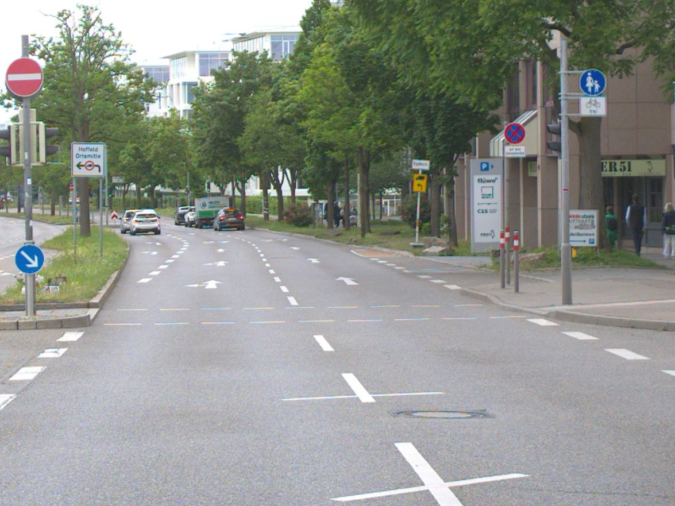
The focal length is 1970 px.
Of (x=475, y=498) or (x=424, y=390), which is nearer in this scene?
(x=475, y=498)

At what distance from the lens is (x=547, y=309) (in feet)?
99.5

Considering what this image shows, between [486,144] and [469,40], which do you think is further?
[486,144]

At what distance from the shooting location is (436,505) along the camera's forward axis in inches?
413

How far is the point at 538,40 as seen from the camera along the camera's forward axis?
4407 centimetres

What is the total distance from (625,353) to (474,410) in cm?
635

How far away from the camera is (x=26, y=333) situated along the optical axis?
84.3ft

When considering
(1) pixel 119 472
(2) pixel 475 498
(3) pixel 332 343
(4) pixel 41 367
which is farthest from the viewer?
(3) pixel 332 343

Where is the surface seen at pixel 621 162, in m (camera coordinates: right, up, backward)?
(8.58, 2.71, -59.88)

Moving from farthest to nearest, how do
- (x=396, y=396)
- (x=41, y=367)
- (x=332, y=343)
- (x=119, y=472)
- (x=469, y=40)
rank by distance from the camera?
(x=469, y=40) > (x=332, y=343) > (x=41, y=367) > (x=396, y=396) > (x=119, y=472)

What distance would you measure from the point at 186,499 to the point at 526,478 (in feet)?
6.87

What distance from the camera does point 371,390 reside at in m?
17.5

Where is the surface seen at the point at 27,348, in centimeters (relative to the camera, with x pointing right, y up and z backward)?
(-370, -114, -2344)

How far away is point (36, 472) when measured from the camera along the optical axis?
39.2ft

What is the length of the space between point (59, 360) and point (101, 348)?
2.03 metres

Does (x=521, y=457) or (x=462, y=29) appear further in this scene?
(x=462, y=29)

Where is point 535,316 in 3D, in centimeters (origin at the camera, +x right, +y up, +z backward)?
(295, -94, -2954)

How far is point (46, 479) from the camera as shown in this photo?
37.8ft

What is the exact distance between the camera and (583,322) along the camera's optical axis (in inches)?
1076

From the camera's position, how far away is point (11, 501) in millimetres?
10840

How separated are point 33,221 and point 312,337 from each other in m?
4.76

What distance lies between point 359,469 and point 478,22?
34460mm

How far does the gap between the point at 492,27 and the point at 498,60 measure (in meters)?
1.65
